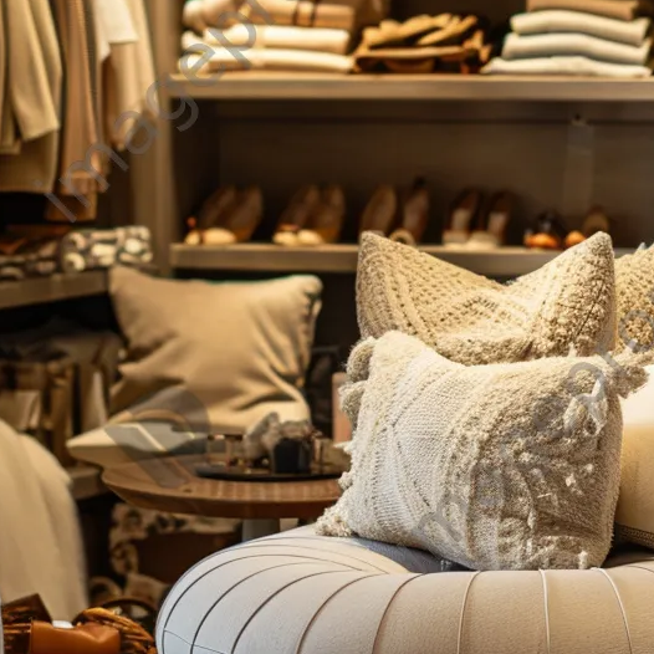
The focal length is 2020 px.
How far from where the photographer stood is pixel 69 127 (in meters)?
4.92

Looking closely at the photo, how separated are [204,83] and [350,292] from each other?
0.71 meters

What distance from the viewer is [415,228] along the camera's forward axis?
527cm

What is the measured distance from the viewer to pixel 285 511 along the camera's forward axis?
3611 millimetres

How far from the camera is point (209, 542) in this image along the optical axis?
500 centimetres

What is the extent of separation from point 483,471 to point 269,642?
0.41 metres

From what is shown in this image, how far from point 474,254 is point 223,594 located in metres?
2.28

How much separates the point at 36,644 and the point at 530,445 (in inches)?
52.3

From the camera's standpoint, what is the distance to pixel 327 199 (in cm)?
538

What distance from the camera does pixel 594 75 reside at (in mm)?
4958

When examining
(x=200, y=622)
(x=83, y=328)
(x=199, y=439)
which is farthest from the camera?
(x=83, y=328)

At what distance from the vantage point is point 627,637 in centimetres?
275

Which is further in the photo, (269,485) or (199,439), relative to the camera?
(199,439)

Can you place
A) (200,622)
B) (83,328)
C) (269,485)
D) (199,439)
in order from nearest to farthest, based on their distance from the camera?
(200,622)
(269,485)
(199,439)
(83,328)

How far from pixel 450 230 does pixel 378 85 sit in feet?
1.41

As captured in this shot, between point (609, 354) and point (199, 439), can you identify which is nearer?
point (609, 354)

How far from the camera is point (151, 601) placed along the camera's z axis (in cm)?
501

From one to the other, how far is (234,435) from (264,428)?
0.58ft

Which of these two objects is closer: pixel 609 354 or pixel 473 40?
pixel 609 354

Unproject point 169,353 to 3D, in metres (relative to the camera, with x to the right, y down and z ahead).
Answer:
(-0.39, 0.07, 5.05)

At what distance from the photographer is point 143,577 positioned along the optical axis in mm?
5046

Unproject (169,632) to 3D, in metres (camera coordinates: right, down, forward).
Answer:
(-0.23, 0.46, 3.00)

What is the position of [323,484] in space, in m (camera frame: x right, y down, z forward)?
(-0.01, 0.29, 3.77)
